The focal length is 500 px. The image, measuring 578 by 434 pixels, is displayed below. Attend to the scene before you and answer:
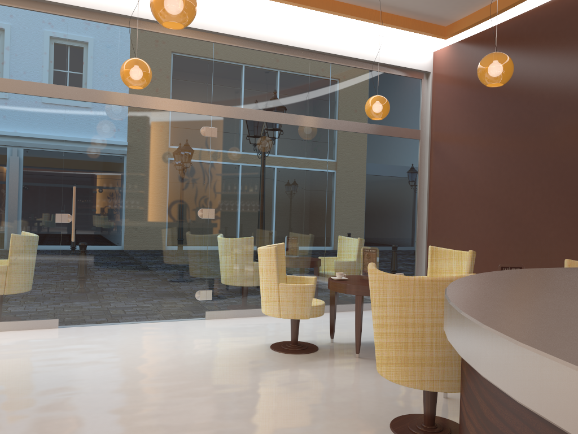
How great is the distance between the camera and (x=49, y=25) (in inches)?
212

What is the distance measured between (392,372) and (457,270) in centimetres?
282

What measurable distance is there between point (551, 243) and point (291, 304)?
3033 millimetres

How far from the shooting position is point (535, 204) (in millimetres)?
5701

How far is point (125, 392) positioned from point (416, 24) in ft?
18.9

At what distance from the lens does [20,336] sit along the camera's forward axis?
5.06 metres

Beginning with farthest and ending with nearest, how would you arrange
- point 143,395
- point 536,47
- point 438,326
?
point 536,47 > point 143,395 > point 438,326

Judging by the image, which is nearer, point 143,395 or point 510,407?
point 510,407

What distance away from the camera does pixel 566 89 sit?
211 inches

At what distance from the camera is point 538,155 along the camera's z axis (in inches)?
224

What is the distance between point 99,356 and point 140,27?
3664 millimetres

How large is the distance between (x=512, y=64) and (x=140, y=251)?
4.30 meters

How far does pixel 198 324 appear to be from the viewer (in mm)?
5856

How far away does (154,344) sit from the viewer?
194 inches

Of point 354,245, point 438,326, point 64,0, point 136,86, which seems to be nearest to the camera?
point 438,326

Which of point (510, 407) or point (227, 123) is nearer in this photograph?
point (510, 407)

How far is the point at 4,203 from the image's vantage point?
524cm

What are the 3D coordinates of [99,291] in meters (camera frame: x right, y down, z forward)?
(-2.13, 0.84, 5.64)

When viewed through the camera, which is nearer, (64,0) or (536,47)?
(64,0)

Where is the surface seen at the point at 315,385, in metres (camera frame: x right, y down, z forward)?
(0.21, 1.30, 3.88)

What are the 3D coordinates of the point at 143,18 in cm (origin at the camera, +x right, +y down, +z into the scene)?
(-166, -226, 571)

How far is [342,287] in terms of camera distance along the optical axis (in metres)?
4.75

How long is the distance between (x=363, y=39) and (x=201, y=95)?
96.5 inches
